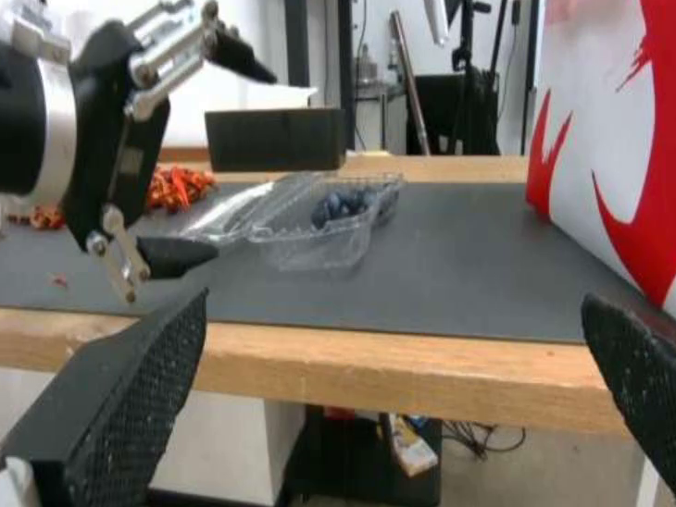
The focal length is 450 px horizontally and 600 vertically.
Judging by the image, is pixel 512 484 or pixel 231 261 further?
pixel 512 484

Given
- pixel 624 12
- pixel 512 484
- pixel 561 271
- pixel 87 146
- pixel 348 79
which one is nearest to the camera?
pixel 87 146

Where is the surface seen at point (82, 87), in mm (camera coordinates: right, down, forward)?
(-129, -63, 234)

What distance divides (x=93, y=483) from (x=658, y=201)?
312 mm

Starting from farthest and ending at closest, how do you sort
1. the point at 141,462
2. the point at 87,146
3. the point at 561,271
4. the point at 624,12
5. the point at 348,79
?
the point at 348,79, the point at 561,271, the point at 624,12, the point at 87,146, the point at 141,462

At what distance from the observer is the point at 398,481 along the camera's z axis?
3.926 feet

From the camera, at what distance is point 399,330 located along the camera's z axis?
0.909 ft

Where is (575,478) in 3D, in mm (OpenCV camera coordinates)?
(690, 492, 1248)

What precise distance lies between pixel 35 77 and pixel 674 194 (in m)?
0.347

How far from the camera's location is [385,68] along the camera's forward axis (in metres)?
2.610

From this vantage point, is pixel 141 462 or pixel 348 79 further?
pixel 348 79

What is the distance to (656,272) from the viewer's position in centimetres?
27.2

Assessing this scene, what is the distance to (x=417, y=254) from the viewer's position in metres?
0.385

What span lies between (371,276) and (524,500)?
110.1cm

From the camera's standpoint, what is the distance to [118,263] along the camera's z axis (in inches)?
10.80

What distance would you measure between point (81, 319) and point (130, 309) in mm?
31

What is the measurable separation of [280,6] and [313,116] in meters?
0.477

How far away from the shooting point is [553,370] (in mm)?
235

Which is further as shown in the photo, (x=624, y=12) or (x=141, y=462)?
(x=624, y=12)

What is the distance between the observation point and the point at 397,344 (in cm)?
26.6

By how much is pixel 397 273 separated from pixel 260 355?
0.440 ft

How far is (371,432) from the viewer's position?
1.353 m

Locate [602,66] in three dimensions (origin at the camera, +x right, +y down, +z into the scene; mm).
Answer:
(189, -101, 316)
